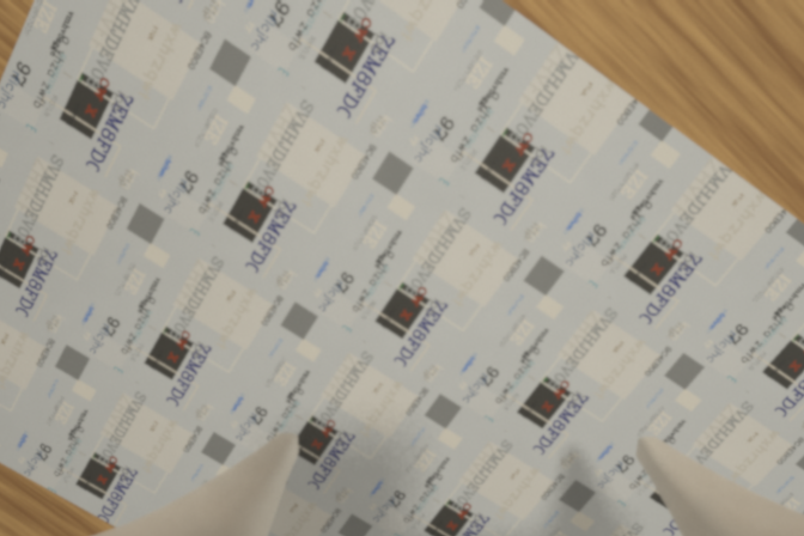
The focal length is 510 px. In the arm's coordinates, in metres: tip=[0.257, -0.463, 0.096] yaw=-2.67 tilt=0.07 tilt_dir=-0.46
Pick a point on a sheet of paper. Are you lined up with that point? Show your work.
Sheet of paper: pixel (396, 292)
Where the gripper would land: (463, 370)
Offset right in the picture ≈ -0.022 m
Offset up in the picture ≈ 0.025 m
Picture right, in the arm's axes = (cos(yaw), sin(yaw)) = (cos(-2.67), sin(-2.67)) = (-0.891, -0.454)
Picture up, in the arm's axes = (-sin(yaw), cos(yaw)) = (0.454, -0.891)
Move = offset right × picture right + offset up × picture up = -0.022 × (-0.891, -0.454) + 0.025 × (0.454, -0.891) = (0.031, -0.012) m
Target = tip + move = (0.257, -0.463) + (0.031, -0.012) = (0.288, -0.475) m
Distance to move = √(0.031² + (-0.012)²) = 0.033 m
Lined up (within 0.02 m)? 0.033 ≥ 0.02, so no
